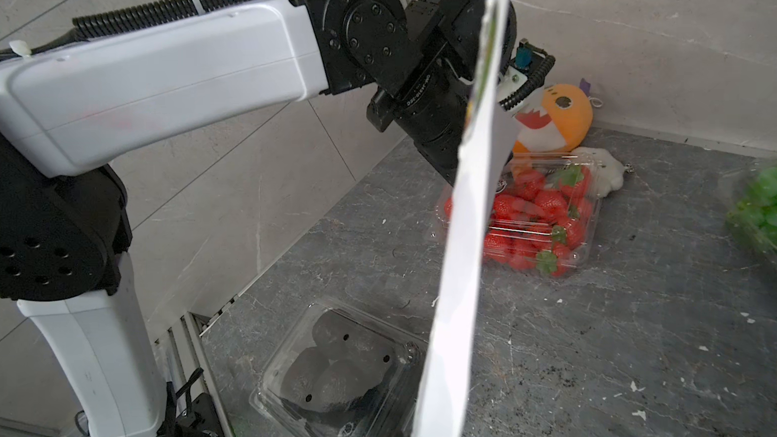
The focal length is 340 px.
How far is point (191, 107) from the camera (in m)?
0.210
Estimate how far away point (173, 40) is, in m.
0.190
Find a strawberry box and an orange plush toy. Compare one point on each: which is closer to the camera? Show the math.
Strawberry box: at (540, 230), depth ~ 42.7 cm
Orange plush toy: at (557, 121), depth ~ 48.2 cm
Depths: 42.7 < 48.2
Answer: strawberry box
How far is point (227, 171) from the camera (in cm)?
62.9
